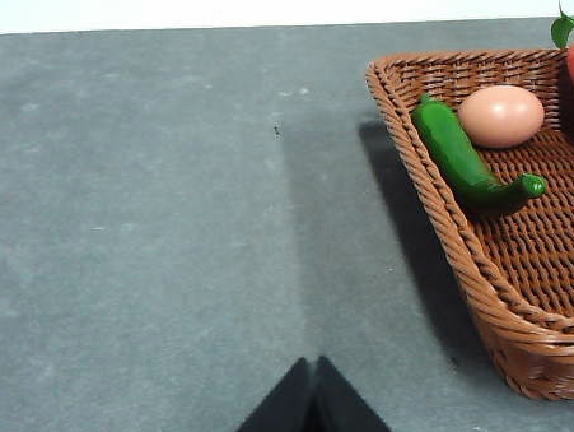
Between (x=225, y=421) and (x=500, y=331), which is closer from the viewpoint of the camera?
(x=500, y=331)

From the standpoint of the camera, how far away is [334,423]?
9.0 centimetres

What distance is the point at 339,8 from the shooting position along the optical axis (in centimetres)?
71.2

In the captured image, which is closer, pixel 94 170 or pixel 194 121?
pixel 94 170

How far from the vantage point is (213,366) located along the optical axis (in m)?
0.27

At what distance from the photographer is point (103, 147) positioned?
45.8 cm

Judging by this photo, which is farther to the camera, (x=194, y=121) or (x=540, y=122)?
(x=194, y=121)

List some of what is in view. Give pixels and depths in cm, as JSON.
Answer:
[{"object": "basket", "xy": [559, 349], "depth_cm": 19.5}]

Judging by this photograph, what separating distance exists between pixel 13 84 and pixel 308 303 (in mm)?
414

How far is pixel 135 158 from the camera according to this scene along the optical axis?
44.1 centimetres

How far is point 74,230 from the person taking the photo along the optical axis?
1.200 feet

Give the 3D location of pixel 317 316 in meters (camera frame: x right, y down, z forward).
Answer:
(0.016, 0.052, 0.296)

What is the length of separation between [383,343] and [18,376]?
0.17m

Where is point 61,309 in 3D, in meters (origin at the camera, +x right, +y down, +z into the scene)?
(-0.117, 0.049, 0.307)

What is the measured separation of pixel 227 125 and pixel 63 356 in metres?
0.26

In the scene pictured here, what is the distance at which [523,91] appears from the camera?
0.40 m

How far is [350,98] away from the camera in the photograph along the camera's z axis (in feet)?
1.73

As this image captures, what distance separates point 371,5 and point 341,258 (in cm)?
47.6
